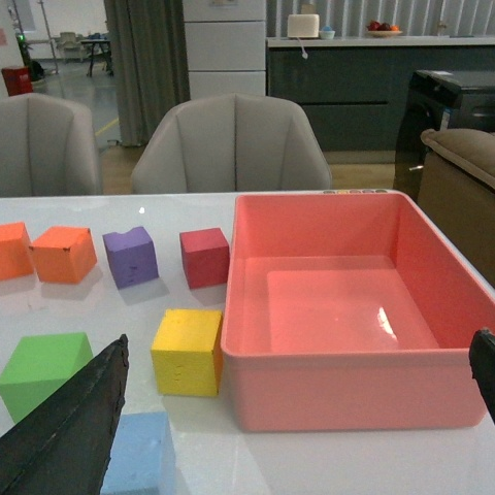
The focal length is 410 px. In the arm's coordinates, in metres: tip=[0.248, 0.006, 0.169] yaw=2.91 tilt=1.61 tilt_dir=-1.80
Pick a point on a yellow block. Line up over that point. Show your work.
Yellow block: pixel (187, 355)
Spot straight below the gripper: below the image
Error right in the image ≈ -0.071 m
Error up in the image ≈ 0.215 m
Image right, in the arm's axes = (cos(yaw), sin(yaw)) = (cos(2.91), sin(2.91)) = (-0.973, 0.230)
Image up, in the arm's axes = (-sin(yaw), cos(yaw)) = (-0.230, -0.973)
Move = error right × image right + error up × image up = -0.071 × (-0.973, 0.230) + 0.215 × (-0.230, -0.973) = (0.020, -0.226) m
New position = tip + move = (0.248, 0.006) + (0.020, -0.226) = (0.268, -0.220) m
Distance to move = √(0.020² + (-0.226)²) = 0.227 m
Already lined up (within 0.02 m)? 0.227 ≥ 0.02, so no
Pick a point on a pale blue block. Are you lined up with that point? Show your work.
Pale blue block: pixel (142, 463)
Spot straight below the gripper: below the image
Error right in the image ≈ -0.087 m
Error up in the image ≈ 0.102 m
Image right, in the arm's axes = (cos(yaw), sin(yaw)) = (cos(2.91), sin(2.91)) = (-0.973, 0.230)
Image up, in the arm's axes = (-sin(yaw), cos(yaw)) = (-0.230, -0.973)
Move = error right × image right + error up × image up = -0.087 × (-0.973, 0.230) + 0.102 × (-0.230, -0.973) = (0.061, -0.119) m
New position = tip + move = (0.248, 0.006) + (0.061, -0.119) = (0.309, -0.113) m
Distance to move = √(0.061² + (-0.119)²) = 0.134 m
Lined up (within 0.02 m)? 0.134 ≥ 0.02, so no
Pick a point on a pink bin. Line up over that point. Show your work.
Pink bin: pixel (356, 311)
Spot straight below the gripper: below the image
Error right in the image ≈ 0.121 m
Error up in the image ≈ 0.353 m
Image right, in the arm's axes = (cos(yaw), sin(yaw)) = (cos(2.91), sin(2.91)) = (-0.973, 0.230)
Image up, in the arm's axes = (-sin(yaw), cos(yaw)) = (-0.230, -0.973)
Move = error right × image right + error up × image up = 0.121 × (-0.973, 0.230) + 0.353 × (-0.230, -0.973) = (-0.199, -0.316) m
New position = tip + move = (0.248, 0.006) + (-0.199, -0.316) = (0.049, -0.310) m
Distance to move = √((-0.199)² + (-0.316)²) = 0.373 m
Already lined up (within 0.02 m)? 0.373 ≥ 0.02, so no
